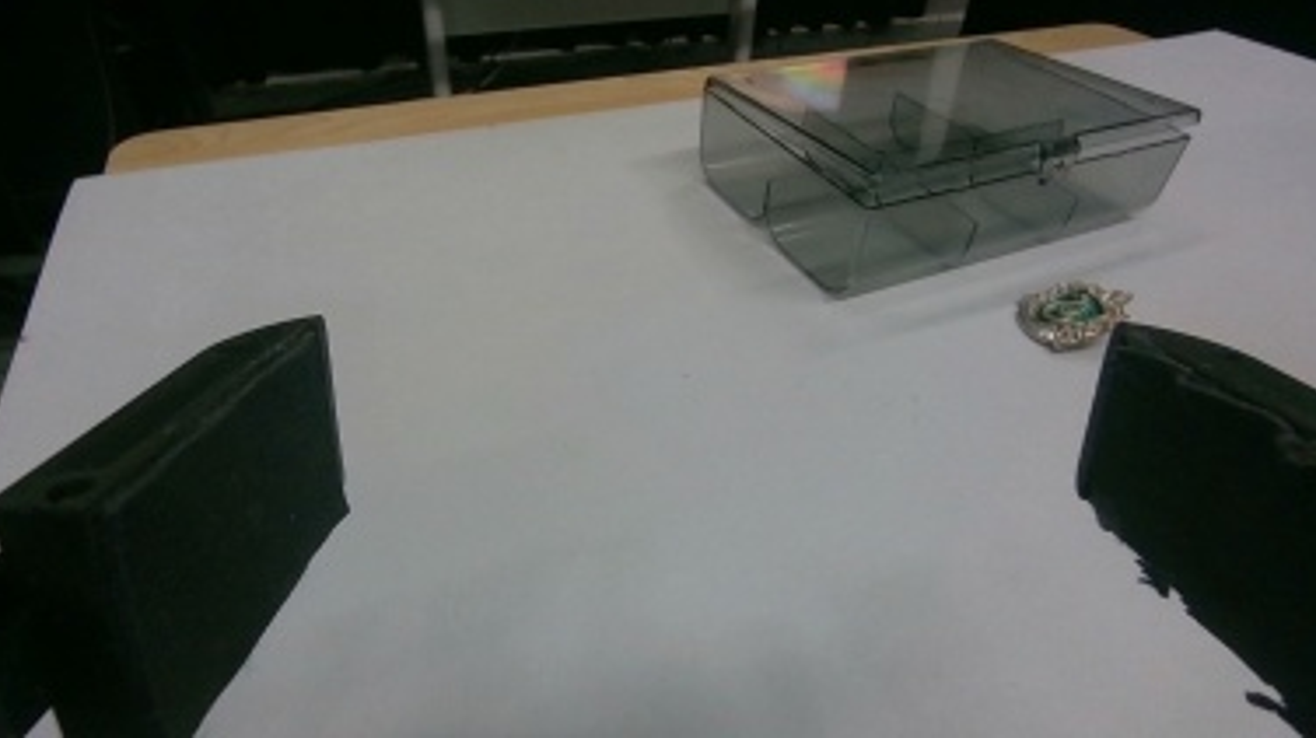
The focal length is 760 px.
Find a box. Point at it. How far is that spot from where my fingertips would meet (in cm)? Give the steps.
Where the fingertips would meet: pixel (701, 369), depth: about 11.4 cm
Box: pixel (939, 166), depth: about 27.9 cm
Ahead = object depth - fingertip depth = 27.9 - 11.4 = 16.5 cm
Right of the fingertips: about 10.2 cm
Down from the fingertips: about -6.4 cm
Distance = sqrt(ahead^2 + right^2 + down^2) = sqrt(16.5^2 + 10.2^2 + (-6.4)^2) = 20.4 cm
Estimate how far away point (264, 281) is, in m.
0.297
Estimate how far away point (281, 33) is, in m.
1.942
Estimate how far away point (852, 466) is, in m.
0.233
